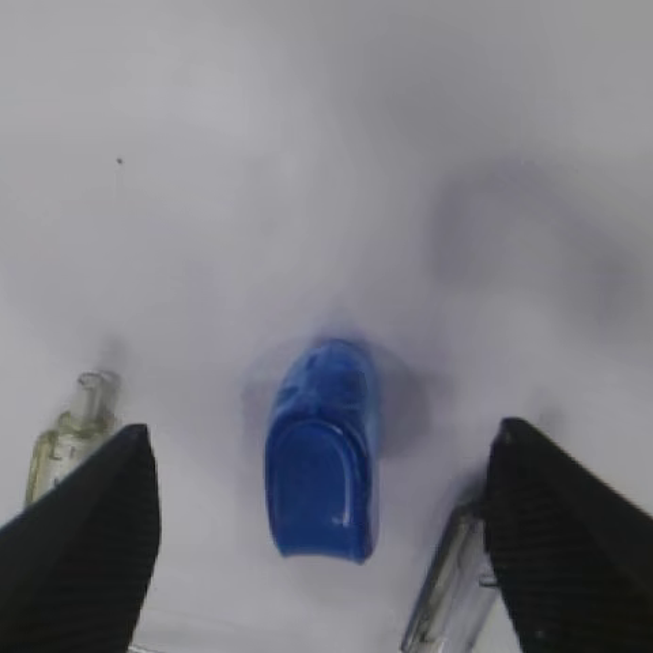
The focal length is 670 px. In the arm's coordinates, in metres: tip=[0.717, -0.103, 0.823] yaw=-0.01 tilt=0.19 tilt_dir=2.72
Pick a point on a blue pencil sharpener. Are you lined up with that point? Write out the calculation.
Blue pencil sharpener: pixel (324, 467)
Going straight down, the gripper lands at: (318, 441)
Error right in the picture ≈ 0.002 m
Error up in the picture ≈ 0.000 m
Picture right, in the arm's axes = (cos(yaw), sin(yaw)) = (cos(-0.01), sin(-0.01)) = (1.000, -0.010)
Picture up, in the arm's axes = (-sin(yaw), cos(yaw)) = (0.010, 1.000)
Move = error right * picture right + error up * picture up = 0.002 * (1.000, -0.010) + 0.000 * (0.010, 1.000) = (0.002, 0.000) m
Goal = tip + move = (0.717, -0.103) + (0.002, 0.000) = (0.719, -0.103) m
Length of the move = sqrt(0.002^2 + 0.000^2) = 0.002 m
Lined up (within 0.02 m)? 0.002 < 0.02, so yes
